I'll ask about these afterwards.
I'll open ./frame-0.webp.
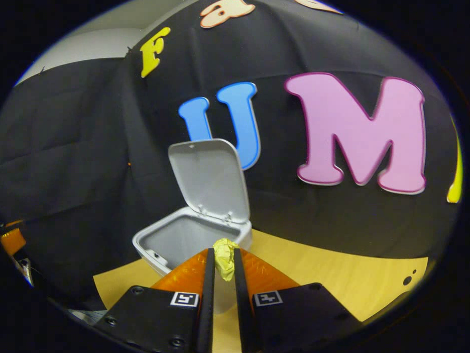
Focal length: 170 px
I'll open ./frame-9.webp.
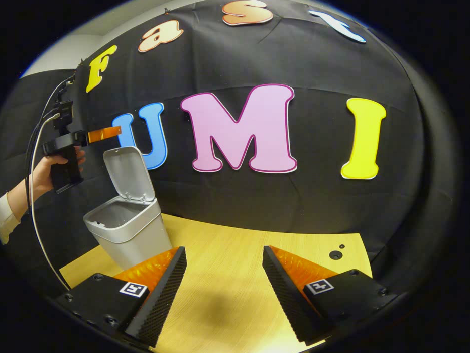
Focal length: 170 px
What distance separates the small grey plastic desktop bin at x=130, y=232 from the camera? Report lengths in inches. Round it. 12
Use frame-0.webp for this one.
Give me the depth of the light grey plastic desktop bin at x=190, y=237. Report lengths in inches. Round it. 17
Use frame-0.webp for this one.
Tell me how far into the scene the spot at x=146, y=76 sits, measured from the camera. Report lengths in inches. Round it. 23
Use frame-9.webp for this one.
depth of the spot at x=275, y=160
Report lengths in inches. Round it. 19
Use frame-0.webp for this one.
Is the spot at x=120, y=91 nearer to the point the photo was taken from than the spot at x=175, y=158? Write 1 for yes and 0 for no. 0
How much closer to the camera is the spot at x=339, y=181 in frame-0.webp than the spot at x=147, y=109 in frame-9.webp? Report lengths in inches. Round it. 7
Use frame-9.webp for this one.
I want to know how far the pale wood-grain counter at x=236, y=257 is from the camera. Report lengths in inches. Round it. 21
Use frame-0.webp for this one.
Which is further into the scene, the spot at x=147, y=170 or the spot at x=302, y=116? spot at x=147, y=170
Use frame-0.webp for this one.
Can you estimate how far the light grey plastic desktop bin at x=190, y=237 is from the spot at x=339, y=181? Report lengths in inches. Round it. 17
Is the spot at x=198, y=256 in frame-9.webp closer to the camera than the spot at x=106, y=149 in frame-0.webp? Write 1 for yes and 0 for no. 1
